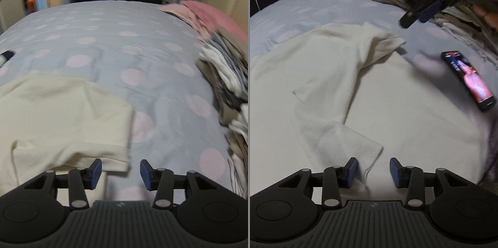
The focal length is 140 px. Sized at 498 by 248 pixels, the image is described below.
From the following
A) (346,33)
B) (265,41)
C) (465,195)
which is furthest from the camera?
(265,41)

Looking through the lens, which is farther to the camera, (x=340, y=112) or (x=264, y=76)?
(x=264, y=76)

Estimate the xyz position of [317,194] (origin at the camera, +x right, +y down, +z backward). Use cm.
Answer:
(-6.4, 7.9, -13.8)

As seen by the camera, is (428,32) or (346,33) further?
(428,32)

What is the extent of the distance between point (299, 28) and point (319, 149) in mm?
402

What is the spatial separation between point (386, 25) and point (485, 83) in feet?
0.947

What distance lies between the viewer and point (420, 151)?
0.550 ft

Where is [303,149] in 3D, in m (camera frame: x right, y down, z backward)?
(-0.087, 0.031, -0.160)

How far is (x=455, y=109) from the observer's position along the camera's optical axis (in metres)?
0.200

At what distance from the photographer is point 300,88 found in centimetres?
19.6

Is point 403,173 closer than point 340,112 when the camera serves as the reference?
Yes

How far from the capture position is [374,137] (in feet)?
0.568

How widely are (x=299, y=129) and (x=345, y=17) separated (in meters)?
0.377

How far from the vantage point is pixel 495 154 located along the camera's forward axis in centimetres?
17.5

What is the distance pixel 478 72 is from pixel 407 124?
231 mm

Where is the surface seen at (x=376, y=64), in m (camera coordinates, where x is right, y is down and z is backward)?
(0.005, -0.099, -0.225)

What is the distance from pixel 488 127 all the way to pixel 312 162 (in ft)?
0.935

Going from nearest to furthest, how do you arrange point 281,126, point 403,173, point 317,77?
point 403,173, point 281,126, point 317,77

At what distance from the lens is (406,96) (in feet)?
0.667

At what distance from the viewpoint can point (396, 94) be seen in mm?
205

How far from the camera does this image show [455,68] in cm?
23.9

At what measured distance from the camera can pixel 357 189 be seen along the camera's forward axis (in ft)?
0.466

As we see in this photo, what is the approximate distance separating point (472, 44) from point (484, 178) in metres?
0.360
